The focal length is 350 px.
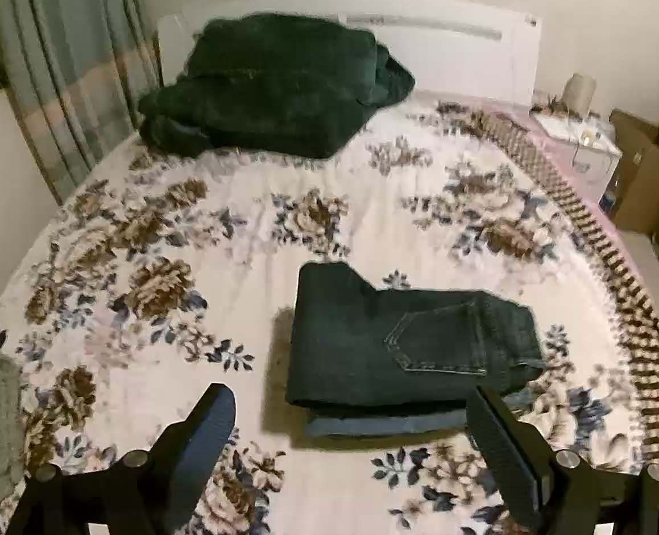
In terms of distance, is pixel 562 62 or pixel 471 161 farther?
pixel 562 62

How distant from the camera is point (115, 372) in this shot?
1.795 feet

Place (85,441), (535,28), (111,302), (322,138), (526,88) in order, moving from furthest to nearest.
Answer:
(526,88), (535,28), (322,138), (111,302), (85,441)

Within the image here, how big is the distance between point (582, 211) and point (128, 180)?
137.3 centimetres

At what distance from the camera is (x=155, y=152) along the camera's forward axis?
1.071 meters

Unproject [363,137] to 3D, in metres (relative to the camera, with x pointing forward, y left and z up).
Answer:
(1.079, -0.106, 0.423)

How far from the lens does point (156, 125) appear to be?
1005 mm

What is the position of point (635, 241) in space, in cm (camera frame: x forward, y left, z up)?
(145.8, -177.7, 19.5)

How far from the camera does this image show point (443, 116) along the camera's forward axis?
1.217 meters

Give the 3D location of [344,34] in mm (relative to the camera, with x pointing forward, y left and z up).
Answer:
(1168, -45, 931)

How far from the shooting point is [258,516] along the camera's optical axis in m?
0.398

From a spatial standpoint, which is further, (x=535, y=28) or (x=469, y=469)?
(x=535, y=28)

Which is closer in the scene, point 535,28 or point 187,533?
point 187,533

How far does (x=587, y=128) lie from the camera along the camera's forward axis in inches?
52.38

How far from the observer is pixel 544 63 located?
4.259 feet

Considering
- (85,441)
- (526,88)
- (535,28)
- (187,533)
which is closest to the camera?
(187,533)

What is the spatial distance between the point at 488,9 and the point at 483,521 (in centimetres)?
180.0

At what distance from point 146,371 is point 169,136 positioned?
791mm

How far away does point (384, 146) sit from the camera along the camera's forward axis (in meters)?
1.043

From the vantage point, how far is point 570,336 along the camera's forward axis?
54.8cm

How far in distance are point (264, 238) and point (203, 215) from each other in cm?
19.2

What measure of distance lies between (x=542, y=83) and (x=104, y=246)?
1.994 meters

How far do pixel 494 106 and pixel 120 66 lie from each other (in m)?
1.754
